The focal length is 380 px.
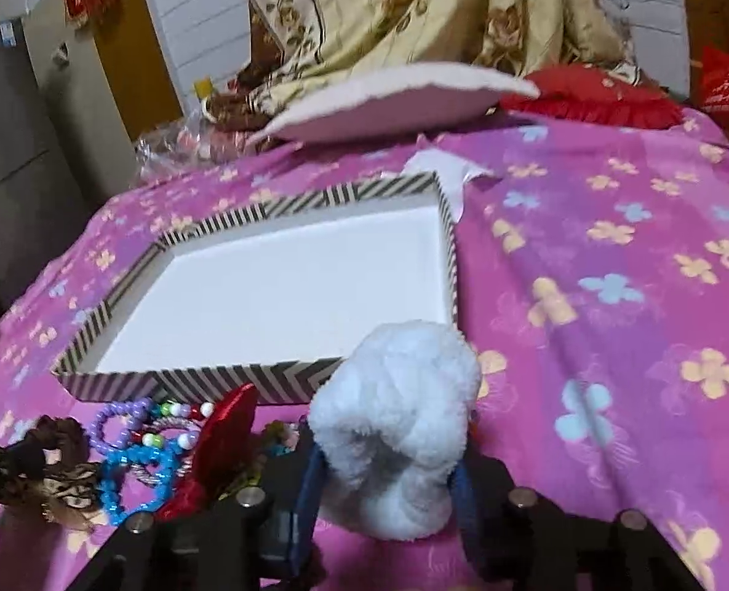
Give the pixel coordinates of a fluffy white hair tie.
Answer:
[398, 419]

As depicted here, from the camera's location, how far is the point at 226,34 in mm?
1005

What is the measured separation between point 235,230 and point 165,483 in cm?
29.2

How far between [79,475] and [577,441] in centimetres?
29.2

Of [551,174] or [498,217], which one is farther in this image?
[551,174]

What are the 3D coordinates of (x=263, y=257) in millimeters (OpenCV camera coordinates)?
(-98, -38, 357)

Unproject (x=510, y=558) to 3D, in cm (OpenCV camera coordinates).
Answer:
(2.8, 5.0, 5.5)

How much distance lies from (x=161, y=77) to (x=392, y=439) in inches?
61.83

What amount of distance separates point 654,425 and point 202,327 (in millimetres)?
321

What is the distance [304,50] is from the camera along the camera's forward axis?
3.019ft

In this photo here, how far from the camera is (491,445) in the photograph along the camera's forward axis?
15.9 centimetres

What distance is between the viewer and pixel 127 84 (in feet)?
3.714

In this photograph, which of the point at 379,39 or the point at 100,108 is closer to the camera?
the point at 379,39

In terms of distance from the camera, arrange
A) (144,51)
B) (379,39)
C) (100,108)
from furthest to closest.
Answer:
(100,108) > (144,51) > (379,39)

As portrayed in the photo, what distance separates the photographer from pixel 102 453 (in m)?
0.206

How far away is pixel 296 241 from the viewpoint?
0.365 metres

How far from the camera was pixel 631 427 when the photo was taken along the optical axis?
0.132m

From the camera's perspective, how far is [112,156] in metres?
1.380
